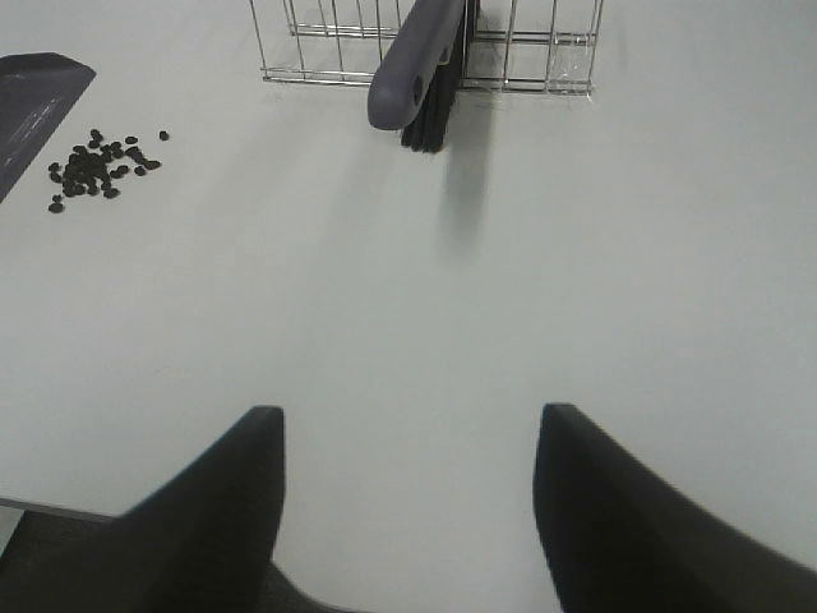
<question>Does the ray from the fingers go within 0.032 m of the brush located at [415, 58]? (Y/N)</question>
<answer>N</answer>
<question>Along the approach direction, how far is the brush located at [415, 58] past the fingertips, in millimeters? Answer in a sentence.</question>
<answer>Measured along the approach axis, the fingertips are short of the brush located at [415, 58] by 292 mm.</answer>
